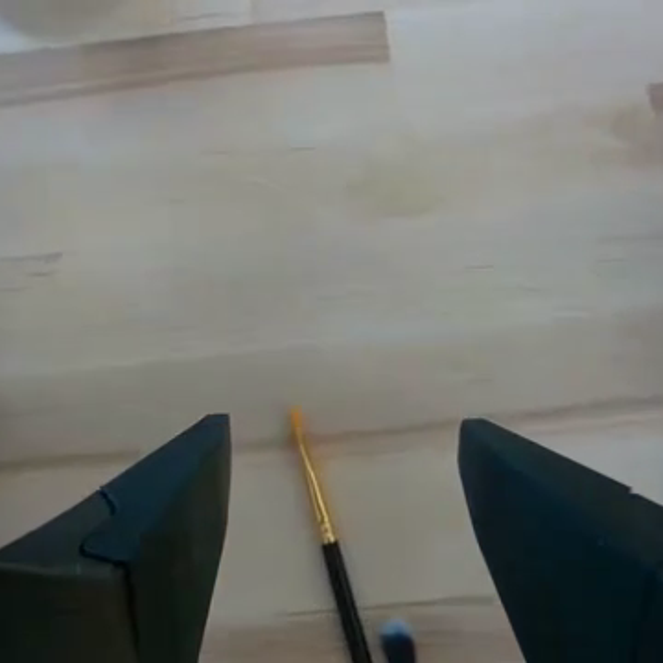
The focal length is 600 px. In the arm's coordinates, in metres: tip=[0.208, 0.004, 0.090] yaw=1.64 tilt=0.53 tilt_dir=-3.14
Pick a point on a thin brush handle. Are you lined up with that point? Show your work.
Thin brush handle: at (334, 560)
Spot straight below the gripper: (312, 443)
Error right in the image ≈ 0.007 m
Error up in the image ≈ -0.039 m
Image right, in the arm's axes = (cos(yaw), sin(yaw)) = (cos(1.64), sin(1.64)) = (-0.069, 0.998)
Image up, in the arm's axes = (-sin(yaw), cos(yaw)) = (-0.998, -0.069)
Move = error right × image right + error up × image up = 0.007 × (-0.069, 0.998) + (-0.039) × (-0.998, -0.069) = (0.038, 0.010) m
Target = tip + move = (0.208, 0.004) + (0.038, 0.010) = (0.246, 0.014) m
Length of the move = √(0.038² + 0.010²) = 0.039 m
Lined up (within 0.02 m)? 0.039 ≥ 0.02, so no
